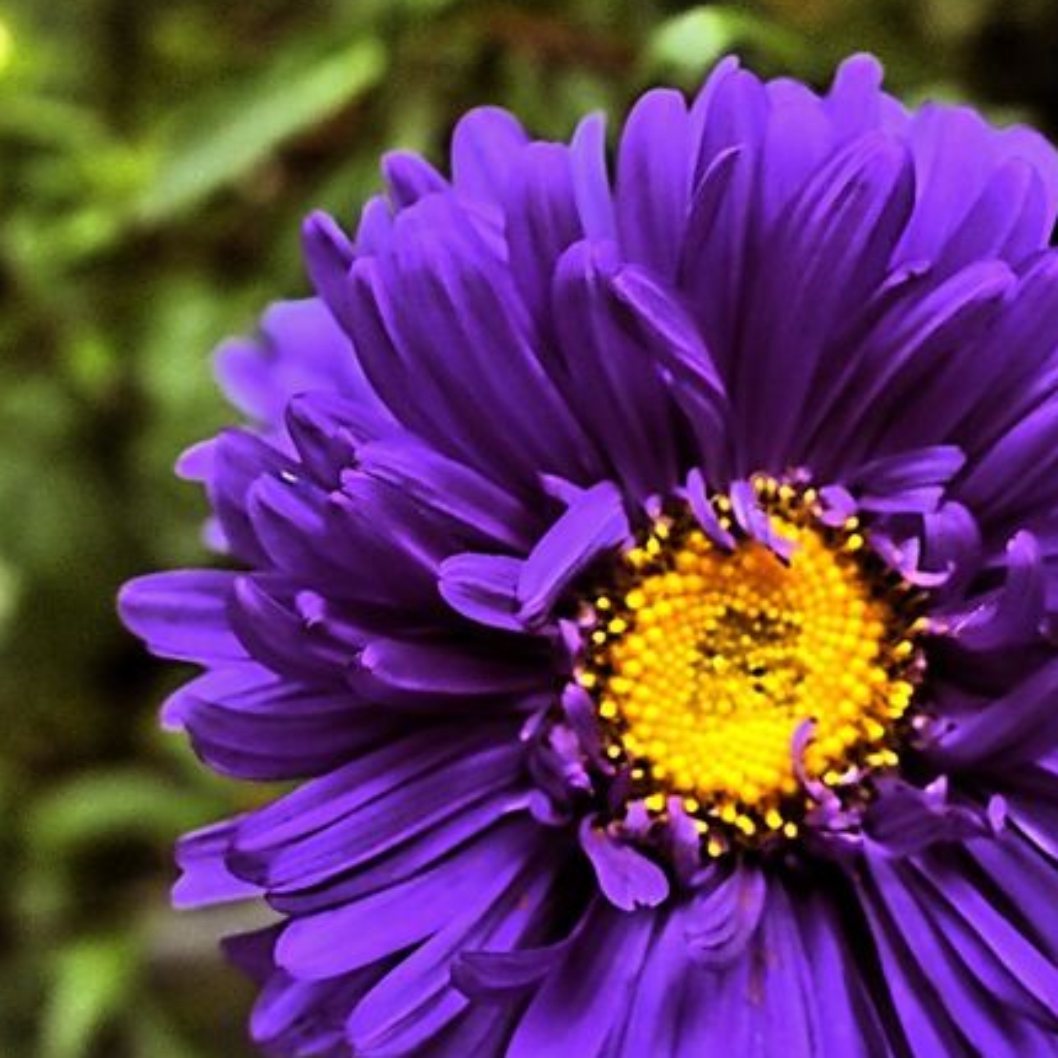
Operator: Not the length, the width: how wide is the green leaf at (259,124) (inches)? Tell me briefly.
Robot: Somewhere near 0.3in.
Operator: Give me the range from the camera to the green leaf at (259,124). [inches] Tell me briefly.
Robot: Around 14.5in.
